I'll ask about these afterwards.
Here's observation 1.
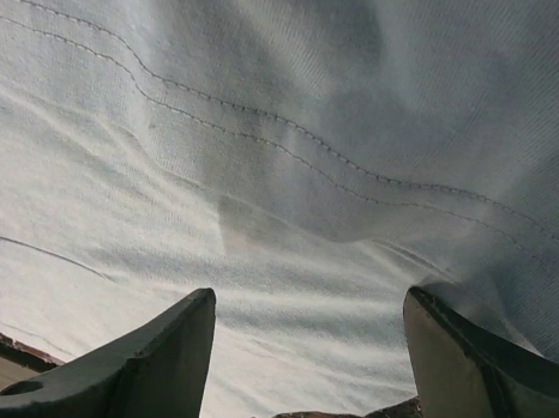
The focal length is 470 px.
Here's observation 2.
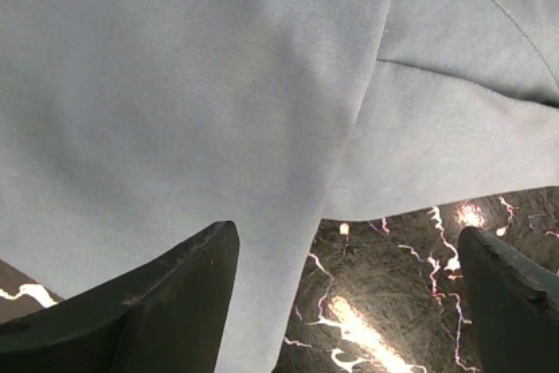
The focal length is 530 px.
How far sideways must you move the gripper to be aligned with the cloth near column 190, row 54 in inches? Just about 2.1 in to the left.
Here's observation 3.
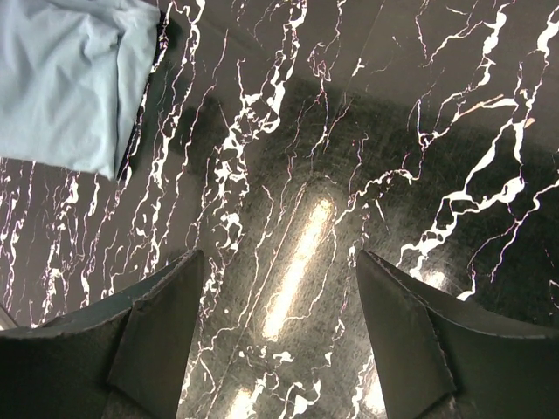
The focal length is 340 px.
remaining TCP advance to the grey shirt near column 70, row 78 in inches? Around 11.7 in to go.
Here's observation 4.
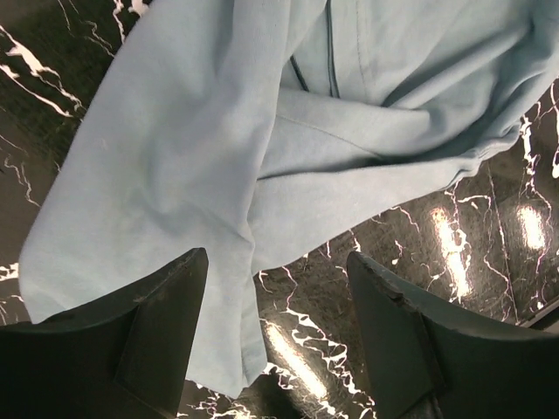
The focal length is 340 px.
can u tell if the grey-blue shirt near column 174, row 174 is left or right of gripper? Left, that's it.
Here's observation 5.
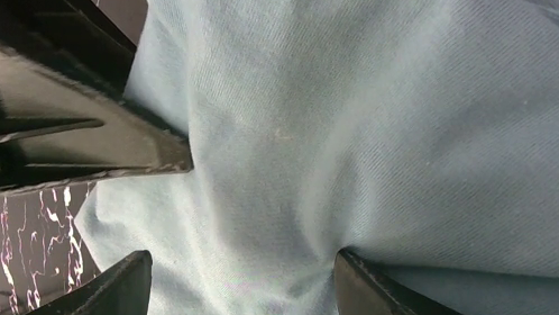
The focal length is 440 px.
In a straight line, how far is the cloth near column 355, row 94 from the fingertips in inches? I'd put it at 2.5 in.
